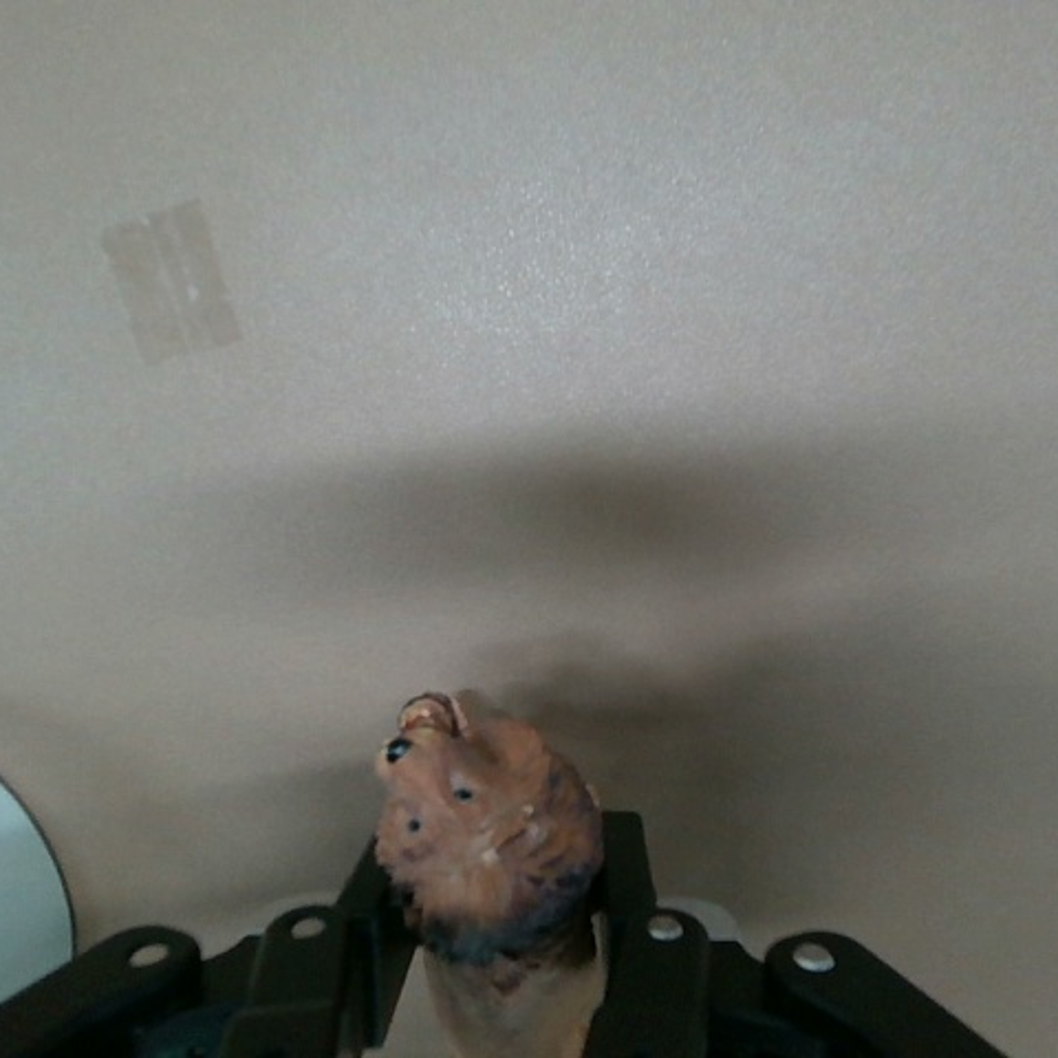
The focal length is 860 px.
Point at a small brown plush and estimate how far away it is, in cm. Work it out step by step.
Pixel: (490, 847)
Endpoints: (390, 876), (593, 873)
Apparent size = √((593 − 390)² + (876 − 873)²) = 203 px
Real size ≈ 3.1 cm
Depth = focal length × real size ÷ apparent size = 860 × 3.1 ÷ 203 = 13.1 cm
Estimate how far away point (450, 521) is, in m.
0.184
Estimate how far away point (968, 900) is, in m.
0.194
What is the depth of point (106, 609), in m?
0.191
